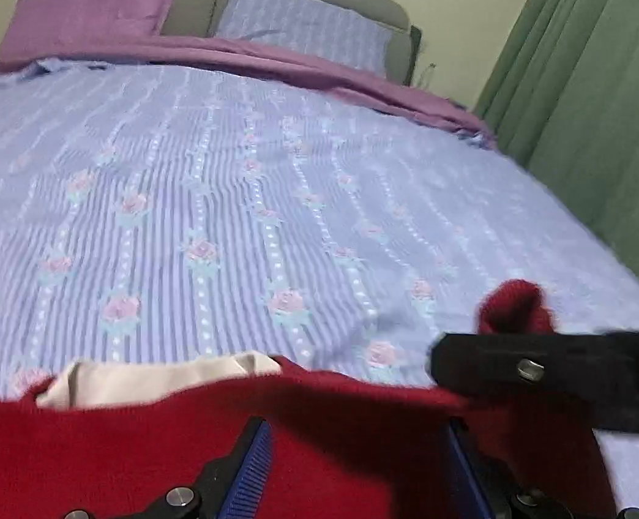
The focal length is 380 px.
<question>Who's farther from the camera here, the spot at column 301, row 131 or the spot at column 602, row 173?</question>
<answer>The more distant is the spot at column 602, row 173.</answer>
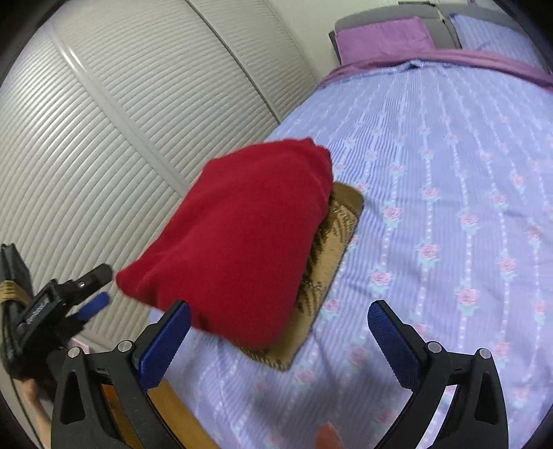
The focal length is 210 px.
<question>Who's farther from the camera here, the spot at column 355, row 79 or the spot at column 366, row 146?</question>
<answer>The more distant is the spot at column 355, row 79.</answer>
